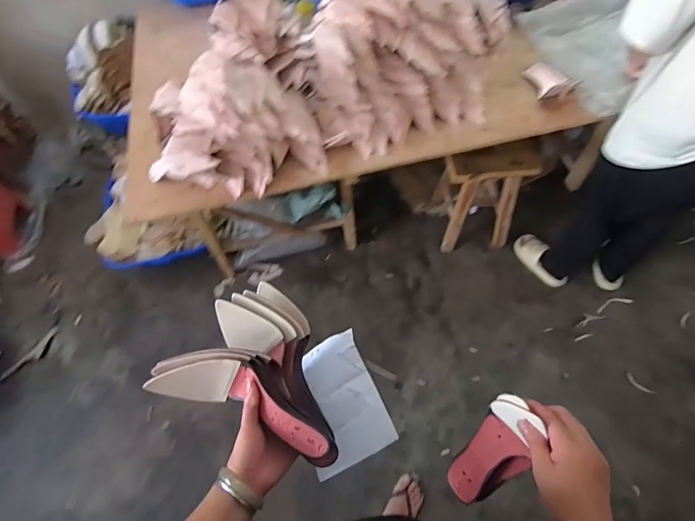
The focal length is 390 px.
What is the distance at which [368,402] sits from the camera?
0.58 m

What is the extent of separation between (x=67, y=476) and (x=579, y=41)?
2.37 m

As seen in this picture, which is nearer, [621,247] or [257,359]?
[257,359]

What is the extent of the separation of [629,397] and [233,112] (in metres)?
1.65

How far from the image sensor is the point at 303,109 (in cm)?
112.9

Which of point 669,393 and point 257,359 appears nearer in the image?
point 257,359

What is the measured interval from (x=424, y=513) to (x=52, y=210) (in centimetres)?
222.1

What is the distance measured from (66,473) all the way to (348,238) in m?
1.35

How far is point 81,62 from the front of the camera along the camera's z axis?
1973 millimetres

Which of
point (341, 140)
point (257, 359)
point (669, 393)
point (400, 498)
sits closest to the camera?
point (257, 359)

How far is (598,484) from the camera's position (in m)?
0.40

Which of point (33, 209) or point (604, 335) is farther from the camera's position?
point (33, 209)

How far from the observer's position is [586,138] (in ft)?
6.50

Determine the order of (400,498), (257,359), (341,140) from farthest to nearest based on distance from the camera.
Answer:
1. (400,498)
2. (341,140)
3. (257,359)

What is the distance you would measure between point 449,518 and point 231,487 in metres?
1.08

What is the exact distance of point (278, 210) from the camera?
1.58 m

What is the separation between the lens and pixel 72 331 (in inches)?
65.14

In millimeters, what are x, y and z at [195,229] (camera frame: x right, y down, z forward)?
(-668, -136, 1696)

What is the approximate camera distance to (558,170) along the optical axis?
2.11 meters

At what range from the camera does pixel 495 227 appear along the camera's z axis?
1747 millimetres

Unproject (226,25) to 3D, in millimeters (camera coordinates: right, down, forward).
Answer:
(-387, -750, 1212)

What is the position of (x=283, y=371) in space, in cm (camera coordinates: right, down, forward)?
(-9.3, 15.8, 56.1)

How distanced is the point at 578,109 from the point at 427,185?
92.6cm
